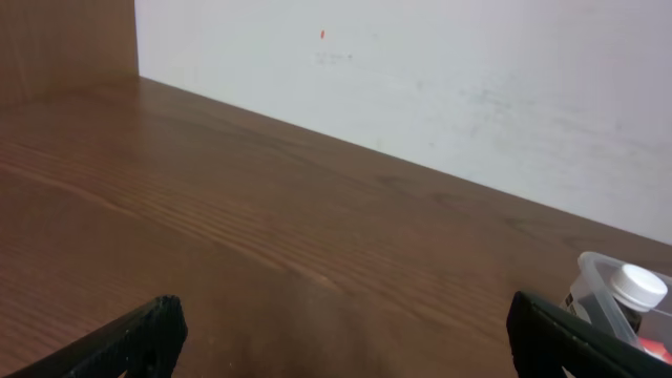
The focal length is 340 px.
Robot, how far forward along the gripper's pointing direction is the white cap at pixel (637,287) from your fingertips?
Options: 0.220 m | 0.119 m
0.119 m
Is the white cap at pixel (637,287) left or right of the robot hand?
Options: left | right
right
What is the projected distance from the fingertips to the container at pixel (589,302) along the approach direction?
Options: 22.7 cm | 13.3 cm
13.3 cm
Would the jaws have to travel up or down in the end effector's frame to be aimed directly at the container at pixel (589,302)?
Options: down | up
down
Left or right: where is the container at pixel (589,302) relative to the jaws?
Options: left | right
right
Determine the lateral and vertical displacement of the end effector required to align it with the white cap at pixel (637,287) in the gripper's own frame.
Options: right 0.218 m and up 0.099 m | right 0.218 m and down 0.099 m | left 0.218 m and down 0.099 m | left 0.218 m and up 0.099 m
right 0.218 m and down 0.099 m
